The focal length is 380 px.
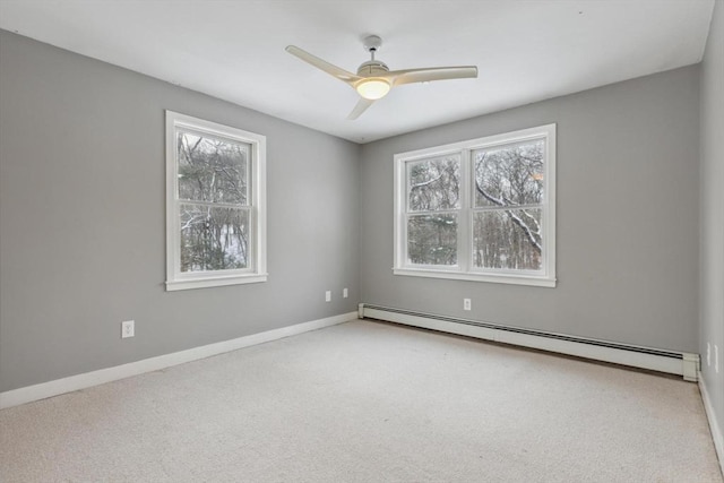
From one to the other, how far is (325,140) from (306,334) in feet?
7.90

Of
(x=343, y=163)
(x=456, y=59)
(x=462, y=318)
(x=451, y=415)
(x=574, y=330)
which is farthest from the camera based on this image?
(x=343, y=163)

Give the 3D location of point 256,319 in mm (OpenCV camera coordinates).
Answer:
(-1123, 829, 4043)

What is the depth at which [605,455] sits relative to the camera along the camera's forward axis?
1936 millimetres

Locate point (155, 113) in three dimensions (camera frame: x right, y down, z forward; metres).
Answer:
(-1.77, -1.09, 3.26)

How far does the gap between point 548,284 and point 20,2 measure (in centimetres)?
447

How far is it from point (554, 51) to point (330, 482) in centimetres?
312

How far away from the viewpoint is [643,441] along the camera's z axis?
81.1 inches

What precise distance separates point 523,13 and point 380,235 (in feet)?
10.4

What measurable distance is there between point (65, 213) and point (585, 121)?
4346 millimetres

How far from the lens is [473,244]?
4.34 meters

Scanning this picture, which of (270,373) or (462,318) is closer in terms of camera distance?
(270,373)

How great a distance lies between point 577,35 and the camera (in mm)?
2582

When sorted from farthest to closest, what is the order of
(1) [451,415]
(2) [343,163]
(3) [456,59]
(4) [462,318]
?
1. (2) [343,163]
2. (4) [462,318]
3. (3) [456,59]
4. (1) [451,415]

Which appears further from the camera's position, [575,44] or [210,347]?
[210,347]

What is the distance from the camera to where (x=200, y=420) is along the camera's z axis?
2309mm

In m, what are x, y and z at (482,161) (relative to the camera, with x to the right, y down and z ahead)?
(1.36, -0.90, 4.29)

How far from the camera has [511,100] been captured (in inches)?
147

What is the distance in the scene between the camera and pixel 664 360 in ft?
10.1

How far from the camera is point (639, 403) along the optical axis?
2539 mm

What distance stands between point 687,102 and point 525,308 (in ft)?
7.13

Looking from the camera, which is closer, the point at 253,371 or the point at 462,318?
the point at 253,371

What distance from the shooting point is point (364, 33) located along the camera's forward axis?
8.38 ft
